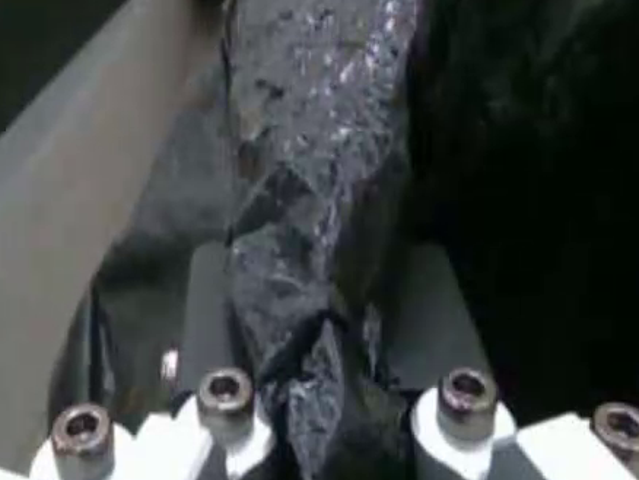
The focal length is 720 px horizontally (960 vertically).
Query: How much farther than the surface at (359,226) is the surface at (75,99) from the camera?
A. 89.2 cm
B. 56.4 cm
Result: B. 56.4 cm
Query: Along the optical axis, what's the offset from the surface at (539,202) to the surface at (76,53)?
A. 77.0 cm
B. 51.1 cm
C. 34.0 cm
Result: B. 51.1 cm
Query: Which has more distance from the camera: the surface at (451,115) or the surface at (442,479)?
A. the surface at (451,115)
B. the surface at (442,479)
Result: A. the surface at (451,115)
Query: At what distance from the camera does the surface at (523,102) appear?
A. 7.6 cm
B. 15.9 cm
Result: B. 15.9 cm
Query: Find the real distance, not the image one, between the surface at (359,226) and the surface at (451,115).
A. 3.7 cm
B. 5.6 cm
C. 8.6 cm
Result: B. 5.6 cm
